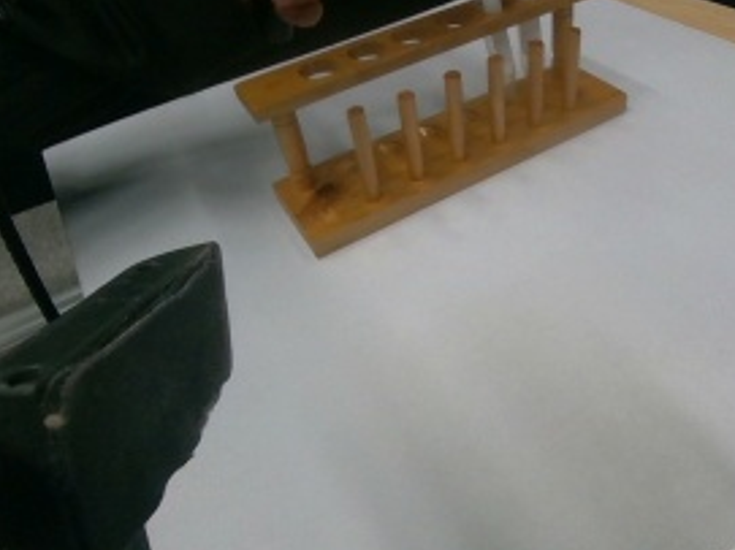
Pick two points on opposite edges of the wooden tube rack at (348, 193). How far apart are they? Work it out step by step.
Actual size ≈ 19.4 cm
Opposite edges: (289, 165), (579, 51)
Apparent size = √((579 - 289)² + (165 - 51)²) = 312 px
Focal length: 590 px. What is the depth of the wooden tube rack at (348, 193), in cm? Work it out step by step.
Distance from the camera = focal length · actual size / apparent size = 590 · 19.4 / 312 = 36.7 cm
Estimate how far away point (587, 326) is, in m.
0.28
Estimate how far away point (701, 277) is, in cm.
30.1
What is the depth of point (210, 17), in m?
0.33
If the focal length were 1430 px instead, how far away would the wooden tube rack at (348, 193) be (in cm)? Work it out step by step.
Distance from the camera = focal length · actual size / apparent size = 1430 · 19.4 / 312 = 88.9 cm
